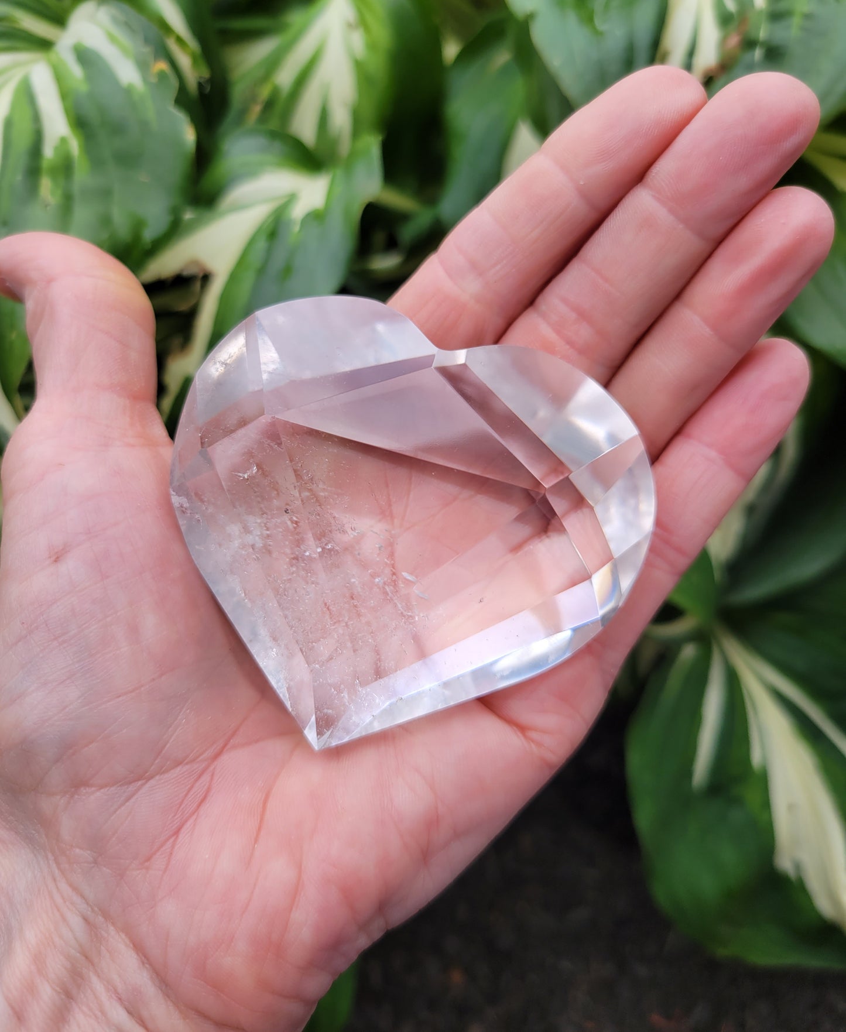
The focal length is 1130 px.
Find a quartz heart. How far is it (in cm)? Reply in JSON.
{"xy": [403, 508], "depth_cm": 20.0}
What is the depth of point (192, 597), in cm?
18.7
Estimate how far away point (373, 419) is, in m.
0.197
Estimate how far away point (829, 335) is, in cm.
20.1
